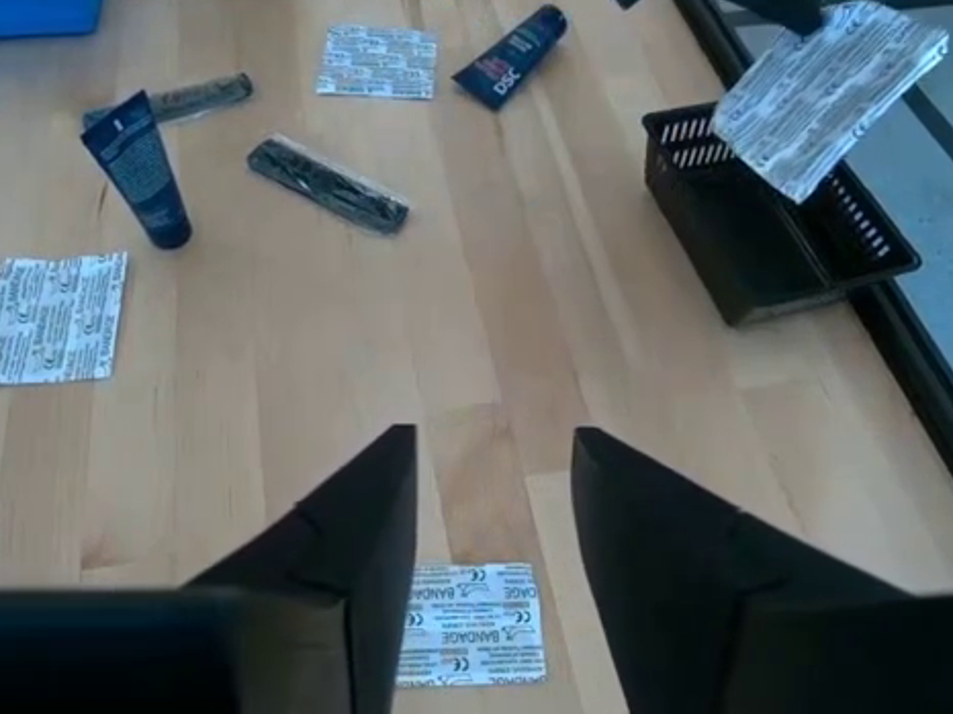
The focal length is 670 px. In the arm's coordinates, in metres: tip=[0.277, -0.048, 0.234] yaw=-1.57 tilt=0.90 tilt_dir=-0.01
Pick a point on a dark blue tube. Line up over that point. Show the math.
Dark blue tube: at (121, 140)
Where the gripper would land: (453, 645)
Error right in the picture ≈ -0.185 m
Error up in the picture ≈ 0.244 m
Picture right, in the arm's axes = (cos(yaw), sin(yaw)) = (cos(-1.57), sin(-1.57)) = (0.001, -1.000)
Picture up, in the arm's axes = (-sin(yaw), cos(yaw)) = (1.000, 0.001)
Move = error right · picture right + error up · picture up = -0.185 · (0.001, -1.000) + 0.244 · (1.000, 0.001) = (0.244, 0.185) m
Target = tip + move = (0.277, -0.048) + (0.244, 0.185) = (0.521, 0.137) m
Distance to move = √(0.244² + 0.185²) = 0.306 m
Lined up before moving (within 0.02 m)? 0.306 ≥ 0.02, so no
